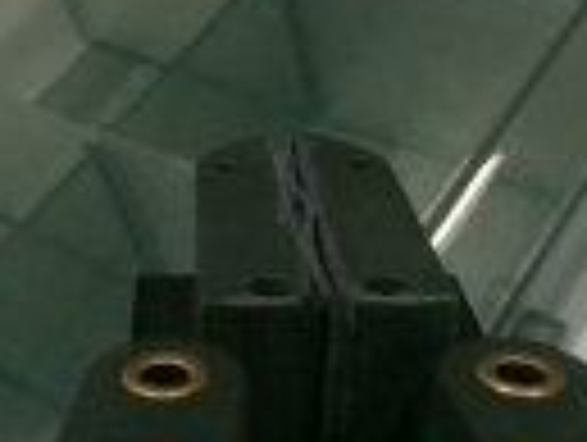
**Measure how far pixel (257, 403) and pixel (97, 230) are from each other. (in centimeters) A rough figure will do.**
approx. 7 cm

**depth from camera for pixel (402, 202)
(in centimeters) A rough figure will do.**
approx. 10 cm

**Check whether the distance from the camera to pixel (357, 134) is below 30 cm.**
yes

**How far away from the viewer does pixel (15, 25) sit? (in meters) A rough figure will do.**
approx. 0.20 m

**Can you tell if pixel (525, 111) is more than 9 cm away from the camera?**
yes

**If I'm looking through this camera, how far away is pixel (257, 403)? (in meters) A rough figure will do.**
approx. 0.08 m

